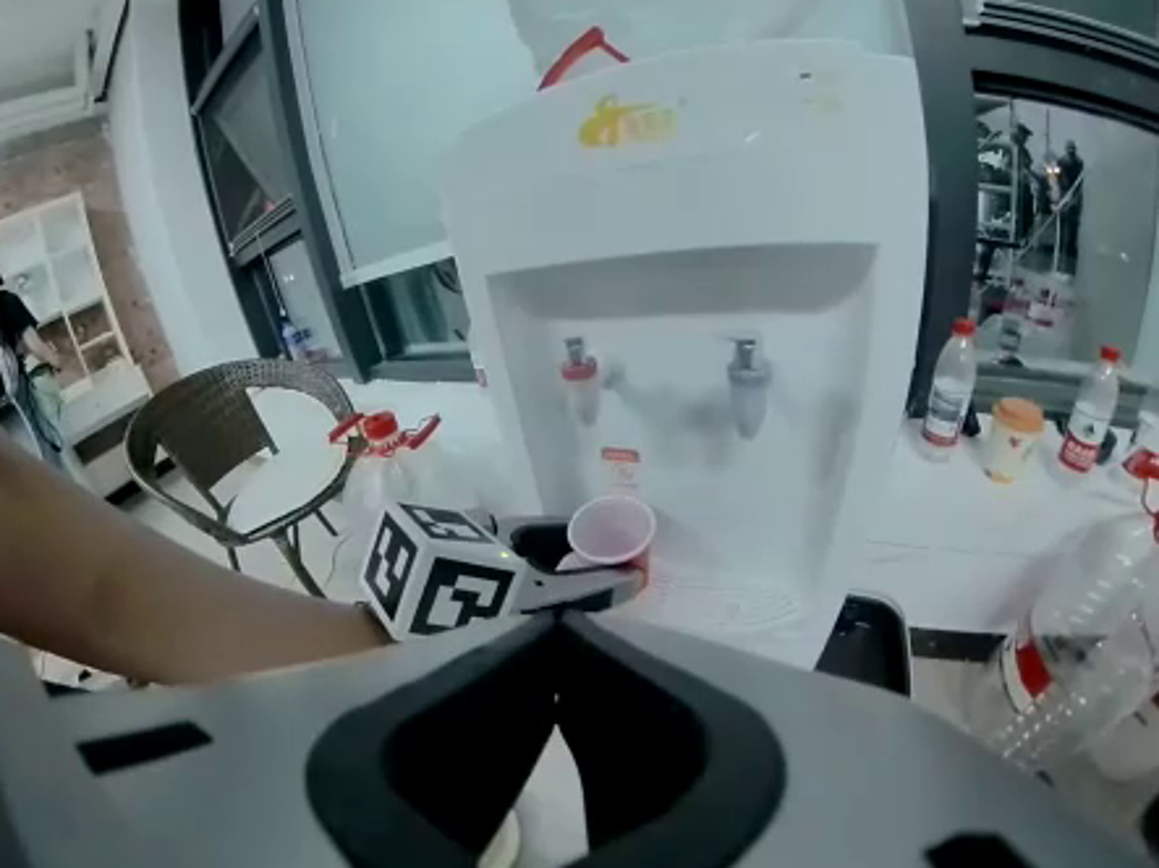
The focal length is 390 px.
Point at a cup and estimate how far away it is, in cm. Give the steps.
Position in the image: (613, 532)
Edges: (569, 529), (653, 537)
Apparent size = sqrt((653 - 569)**2 + (537 - 529)**2) = 84 px
True size ~ 7.2 cm
Depth = focal length * true size / apparent size = 390 * 7.2 / 84 = 33.4 cm
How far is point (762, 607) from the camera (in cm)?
31.5
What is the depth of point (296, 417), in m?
1.012
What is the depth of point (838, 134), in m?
0.142
